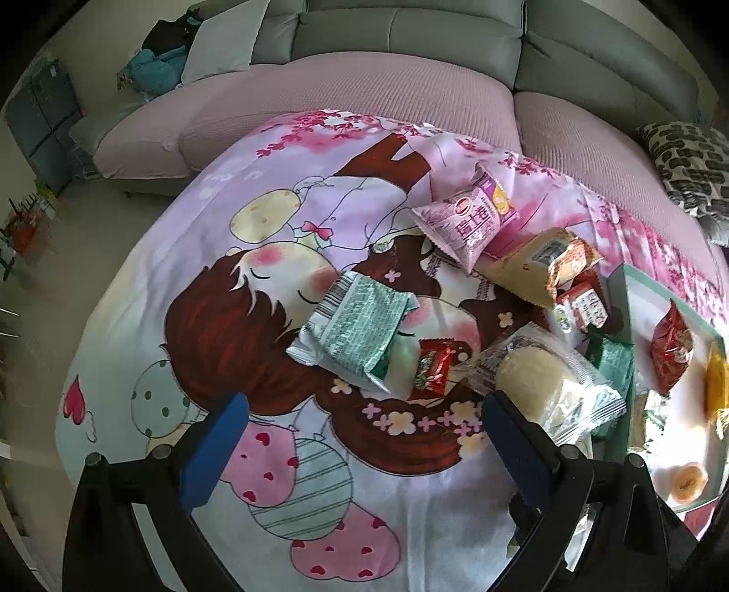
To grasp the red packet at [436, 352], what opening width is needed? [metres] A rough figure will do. 0.02 m
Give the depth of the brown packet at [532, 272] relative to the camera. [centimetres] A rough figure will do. 17 cm
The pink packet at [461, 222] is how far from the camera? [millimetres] 190 mm
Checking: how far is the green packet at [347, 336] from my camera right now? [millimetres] 162 mm
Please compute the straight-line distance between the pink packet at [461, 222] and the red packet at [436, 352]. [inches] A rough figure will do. 4 in
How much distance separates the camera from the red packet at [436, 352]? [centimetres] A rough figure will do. 16 cm
